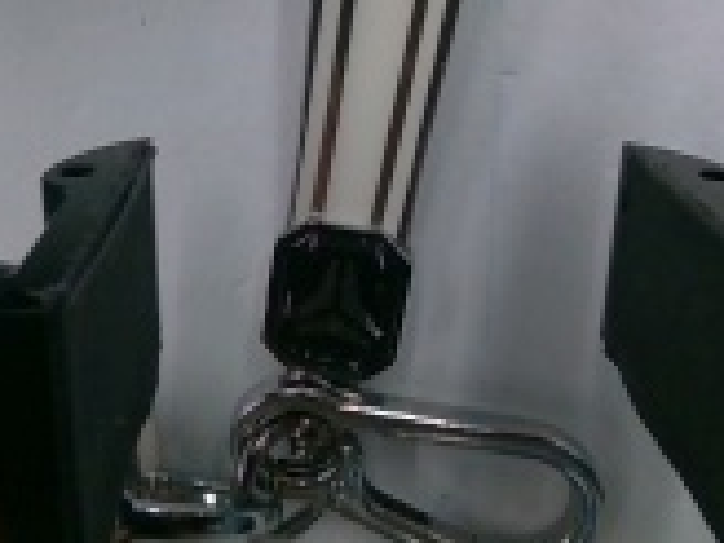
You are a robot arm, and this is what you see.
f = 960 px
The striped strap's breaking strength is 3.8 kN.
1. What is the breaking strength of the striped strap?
The striped strap's breaking strength is 3.8 kN.
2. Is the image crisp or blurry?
Somewhat blurry
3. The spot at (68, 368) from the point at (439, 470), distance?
6.5 centimetres.
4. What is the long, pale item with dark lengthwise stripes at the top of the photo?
It is a striped strap.
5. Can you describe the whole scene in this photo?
A pale strap with dark stripes runs down to a dark, faceted rectangular piece, with shiny silver metal loops and hardware below it. It lies against a plain, light grey surface. Dark gripper jaws stand open on the left and right sides.
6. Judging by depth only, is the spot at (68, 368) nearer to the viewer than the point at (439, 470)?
Yes.
